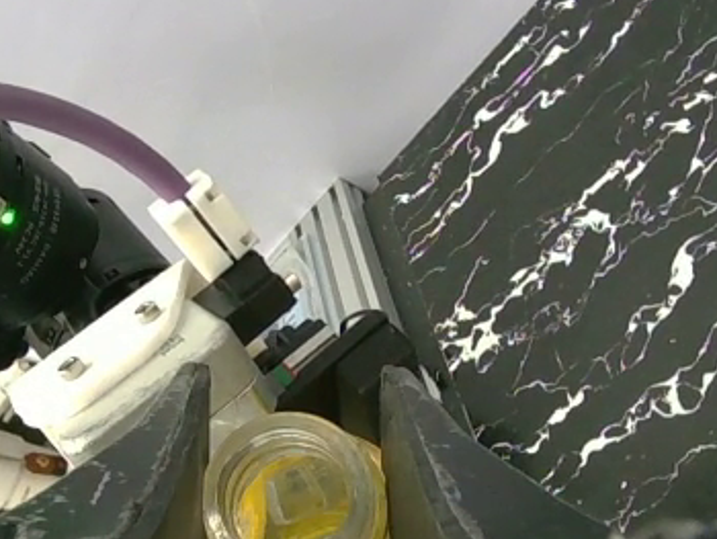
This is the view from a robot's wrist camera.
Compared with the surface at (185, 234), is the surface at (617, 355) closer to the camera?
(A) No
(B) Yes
A

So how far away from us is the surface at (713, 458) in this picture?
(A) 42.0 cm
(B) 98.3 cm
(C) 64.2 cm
A

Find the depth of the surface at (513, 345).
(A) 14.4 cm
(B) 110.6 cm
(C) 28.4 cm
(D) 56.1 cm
D

